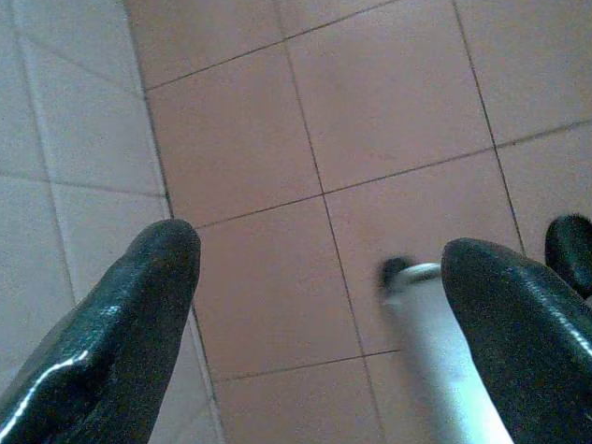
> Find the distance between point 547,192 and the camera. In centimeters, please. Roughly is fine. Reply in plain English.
The camera sees point 547,192 at a depth of 61 centimeters.
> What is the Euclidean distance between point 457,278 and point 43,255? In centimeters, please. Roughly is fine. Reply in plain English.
Straight-line distance, point 457,278 to point 43,255: 47 centimeters.
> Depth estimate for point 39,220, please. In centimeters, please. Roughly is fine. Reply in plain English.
The estimated depth of point 39,220 from the camera is 44 centimeters.
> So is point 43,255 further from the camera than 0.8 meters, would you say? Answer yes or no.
no
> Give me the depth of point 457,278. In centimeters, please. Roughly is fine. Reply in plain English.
From where the picture was taken, point 457,278 is about 10 centimeters away.
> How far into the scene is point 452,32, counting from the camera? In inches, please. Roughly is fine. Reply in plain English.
Point 452,32 appears at a camera distance of 25 inches.
